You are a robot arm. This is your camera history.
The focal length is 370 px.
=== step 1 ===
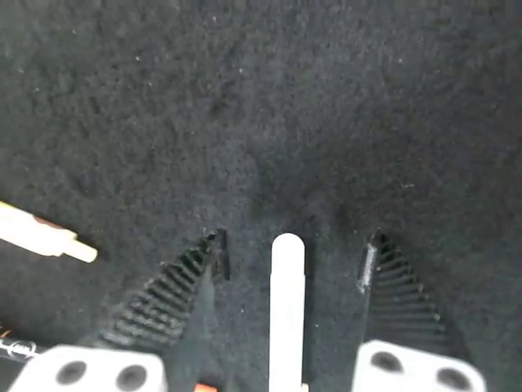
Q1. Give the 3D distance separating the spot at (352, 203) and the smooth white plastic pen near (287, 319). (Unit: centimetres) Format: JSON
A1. {"estimate_cm": 5.5}

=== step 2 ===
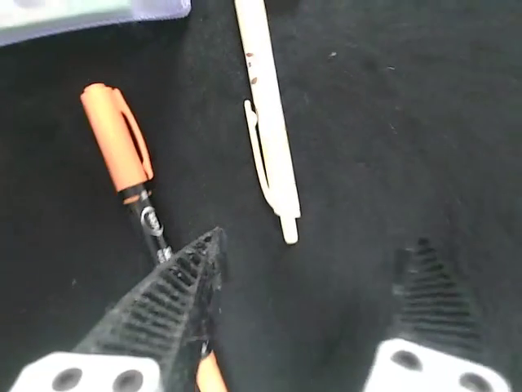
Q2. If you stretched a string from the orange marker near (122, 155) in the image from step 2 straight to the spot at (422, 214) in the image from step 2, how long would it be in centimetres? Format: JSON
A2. {"estimate_cm": 14.2}

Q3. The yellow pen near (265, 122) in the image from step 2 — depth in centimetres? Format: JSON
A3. {"estimate_cm": 16.8}

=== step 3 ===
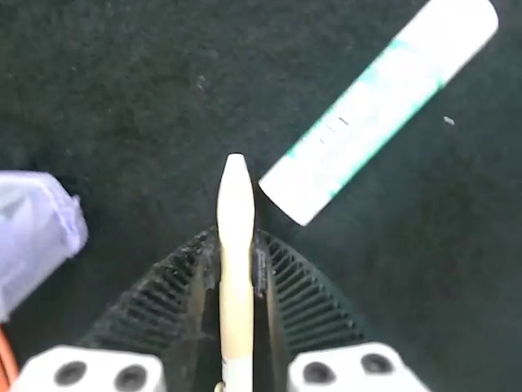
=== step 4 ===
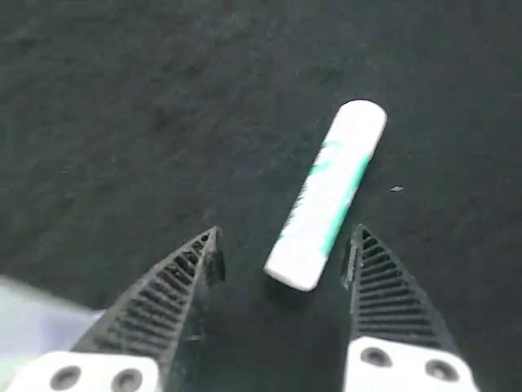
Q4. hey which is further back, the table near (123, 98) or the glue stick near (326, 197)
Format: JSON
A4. {"estimate": "table"}

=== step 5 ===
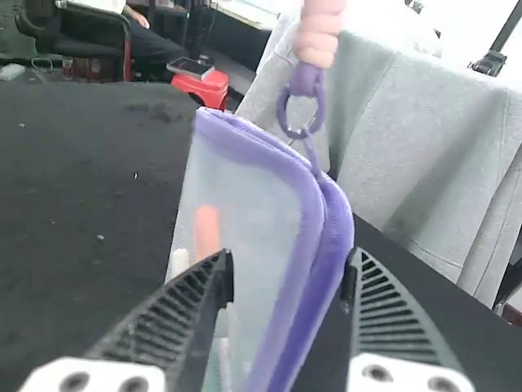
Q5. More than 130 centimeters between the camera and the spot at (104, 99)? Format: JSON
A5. {"estimate": false}

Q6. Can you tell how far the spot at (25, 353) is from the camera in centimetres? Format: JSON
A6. {"estimate_cm": 27.8}

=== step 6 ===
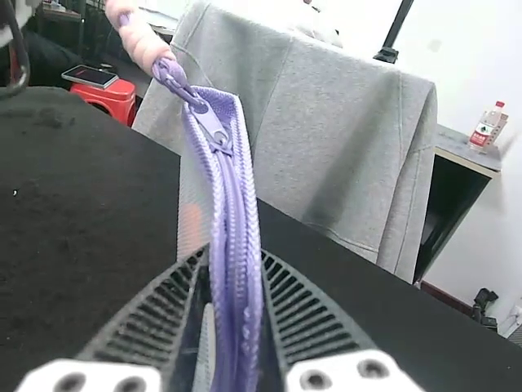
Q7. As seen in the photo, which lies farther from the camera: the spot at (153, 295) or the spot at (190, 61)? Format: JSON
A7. {"estimate": "spot at (190, 61)"}

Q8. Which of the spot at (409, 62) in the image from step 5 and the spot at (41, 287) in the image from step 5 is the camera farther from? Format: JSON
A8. {"estimate": "spot at (409, 62) in the image from step 5"}

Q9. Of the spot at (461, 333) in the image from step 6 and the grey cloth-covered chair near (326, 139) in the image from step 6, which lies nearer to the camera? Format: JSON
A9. {"estimate": "spot at (461, 333) in the image from step 6"}

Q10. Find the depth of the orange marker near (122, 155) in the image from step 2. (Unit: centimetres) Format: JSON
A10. {"estimate_cm": 16.0}

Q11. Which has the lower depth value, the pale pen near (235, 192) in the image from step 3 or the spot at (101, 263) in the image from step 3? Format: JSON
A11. {"estimate": "pale pen near (235, 192) in the image from step 3"}

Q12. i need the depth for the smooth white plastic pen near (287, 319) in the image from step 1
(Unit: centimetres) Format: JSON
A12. {"estimate_cm": 15.3}

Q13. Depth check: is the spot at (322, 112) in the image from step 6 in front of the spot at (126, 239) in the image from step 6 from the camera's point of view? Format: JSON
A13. {"estimate": false}

